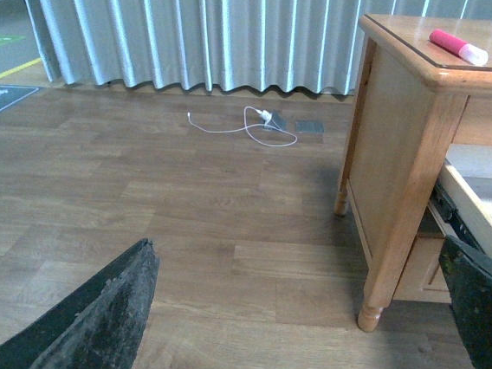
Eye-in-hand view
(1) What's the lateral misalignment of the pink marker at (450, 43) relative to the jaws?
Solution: right by 22 cm
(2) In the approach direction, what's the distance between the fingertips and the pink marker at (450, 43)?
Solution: 37 cm
